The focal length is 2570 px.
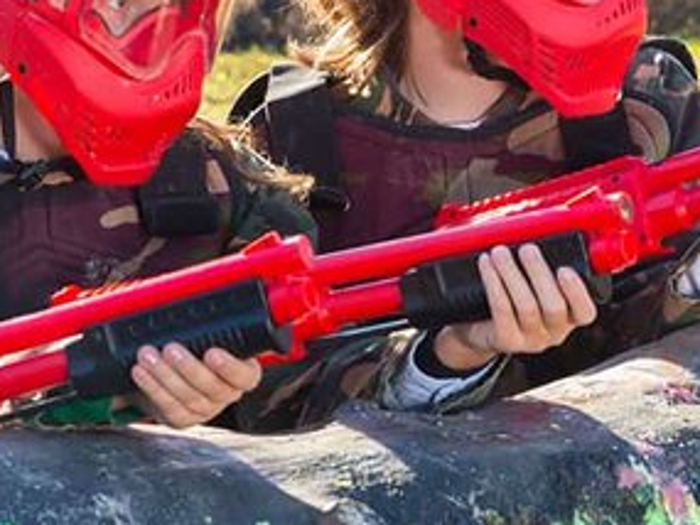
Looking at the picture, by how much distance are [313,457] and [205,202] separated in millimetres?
1206

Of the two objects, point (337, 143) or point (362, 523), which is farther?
point (337, 143)

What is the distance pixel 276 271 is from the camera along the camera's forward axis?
3.04m

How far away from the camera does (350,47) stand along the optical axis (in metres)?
4.59

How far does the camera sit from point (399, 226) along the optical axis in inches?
173

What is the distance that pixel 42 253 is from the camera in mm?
4015

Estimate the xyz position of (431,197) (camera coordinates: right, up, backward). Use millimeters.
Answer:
(137, 110, -4372)

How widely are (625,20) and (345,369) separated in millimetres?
727

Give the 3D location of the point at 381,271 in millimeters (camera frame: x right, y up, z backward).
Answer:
(40, -11, -3260)

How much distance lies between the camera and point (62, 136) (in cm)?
385

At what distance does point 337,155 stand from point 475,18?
408mm

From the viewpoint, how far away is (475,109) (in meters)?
4.45

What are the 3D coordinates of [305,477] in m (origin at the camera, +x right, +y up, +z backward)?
(-0.05, -0.23, -2.81)

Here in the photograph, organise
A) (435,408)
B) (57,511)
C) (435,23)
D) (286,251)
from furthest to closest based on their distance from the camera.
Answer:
(435,23)
(435,408)
(286,251)
(57,511)

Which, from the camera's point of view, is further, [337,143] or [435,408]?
[337,143]

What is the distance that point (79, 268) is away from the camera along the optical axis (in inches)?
158

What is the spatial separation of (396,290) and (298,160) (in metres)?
1.14

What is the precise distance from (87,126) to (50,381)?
0.85m

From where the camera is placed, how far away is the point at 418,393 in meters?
3.63

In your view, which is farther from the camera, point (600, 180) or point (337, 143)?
point (337, 143)

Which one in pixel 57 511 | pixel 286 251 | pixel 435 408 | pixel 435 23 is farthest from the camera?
pixel 435 23

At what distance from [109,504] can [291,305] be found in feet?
1.64

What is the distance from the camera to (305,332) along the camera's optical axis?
313 cm
